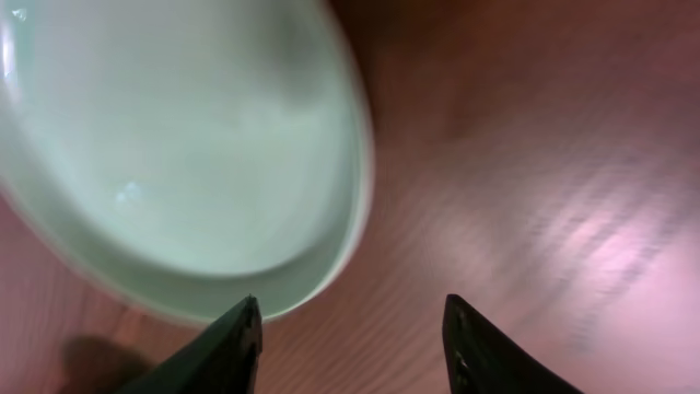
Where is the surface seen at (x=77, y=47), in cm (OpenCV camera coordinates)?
(-11.4, -6.2, 14.8)

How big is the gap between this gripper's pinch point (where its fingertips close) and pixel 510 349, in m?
0.043

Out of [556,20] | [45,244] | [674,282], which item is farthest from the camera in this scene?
[45,244]

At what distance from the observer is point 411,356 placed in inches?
7.27

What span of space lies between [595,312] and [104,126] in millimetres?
231

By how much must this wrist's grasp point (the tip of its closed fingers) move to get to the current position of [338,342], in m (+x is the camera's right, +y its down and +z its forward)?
(-0.004, 0.046, 0.102)

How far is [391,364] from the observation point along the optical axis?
0.192 metres

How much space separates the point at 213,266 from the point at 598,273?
176 mm

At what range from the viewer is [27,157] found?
0.173 m

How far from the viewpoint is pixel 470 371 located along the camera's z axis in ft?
0.246

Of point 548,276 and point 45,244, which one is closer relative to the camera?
point 548,276

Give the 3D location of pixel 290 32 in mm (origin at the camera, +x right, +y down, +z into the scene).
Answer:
(-20, -57, 124)

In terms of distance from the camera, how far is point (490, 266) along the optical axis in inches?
5.78

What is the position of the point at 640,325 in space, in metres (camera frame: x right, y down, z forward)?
(0.116, 0.051, 0.138)

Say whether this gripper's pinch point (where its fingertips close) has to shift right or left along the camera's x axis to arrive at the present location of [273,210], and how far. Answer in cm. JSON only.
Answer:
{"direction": "left", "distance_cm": 3.3}

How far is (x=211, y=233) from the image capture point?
0.589 ft

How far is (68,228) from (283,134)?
0.447 feet

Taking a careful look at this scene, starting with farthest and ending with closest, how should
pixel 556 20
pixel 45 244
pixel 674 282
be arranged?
pixel 45 244, pixel 674 282, pixel 556 20

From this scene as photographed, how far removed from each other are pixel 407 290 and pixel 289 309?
0.181 ft

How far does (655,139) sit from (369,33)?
97 millimetres

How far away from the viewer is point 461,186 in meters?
0.135

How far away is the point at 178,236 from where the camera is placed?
0.615 feet

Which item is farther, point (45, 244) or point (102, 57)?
point (45, 244)

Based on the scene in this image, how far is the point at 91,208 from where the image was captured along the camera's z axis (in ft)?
0.617

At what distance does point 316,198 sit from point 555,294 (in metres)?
0.105

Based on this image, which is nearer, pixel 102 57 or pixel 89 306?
pixel 102 57

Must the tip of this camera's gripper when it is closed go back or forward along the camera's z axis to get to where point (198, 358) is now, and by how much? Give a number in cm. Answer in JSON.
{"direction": "back", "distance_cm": 3.0}
